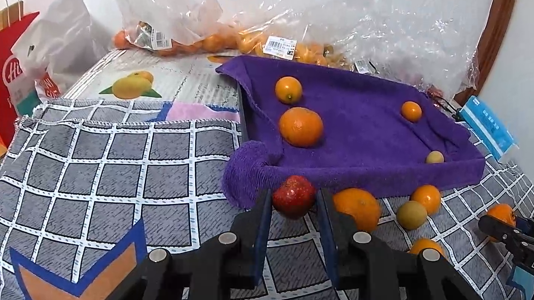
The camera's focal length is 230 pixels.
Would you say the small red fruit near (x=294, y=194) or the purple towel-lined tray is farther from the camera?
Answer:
the purple towel-lined tray
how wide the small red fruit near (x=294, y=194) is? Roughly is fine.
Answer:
1 inch
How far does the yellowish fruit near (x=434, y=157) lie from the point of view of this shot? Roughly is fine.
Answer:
10 inches
